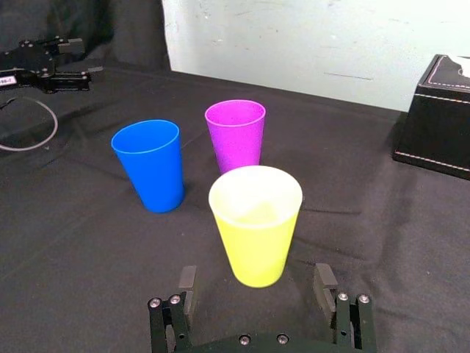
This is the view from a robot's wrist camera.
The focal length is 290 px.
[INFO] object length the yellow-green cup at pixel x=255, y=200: 9.0 centimeters
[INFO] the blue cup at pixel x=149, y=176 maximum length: 9.4 centimeters
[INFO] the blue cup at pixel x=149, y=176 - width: 5.4 centimeters
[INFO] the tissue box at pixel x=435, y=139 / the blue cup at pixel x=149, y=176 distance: 30.8 centimeters
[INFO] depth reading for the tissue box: 31.7 centimeters
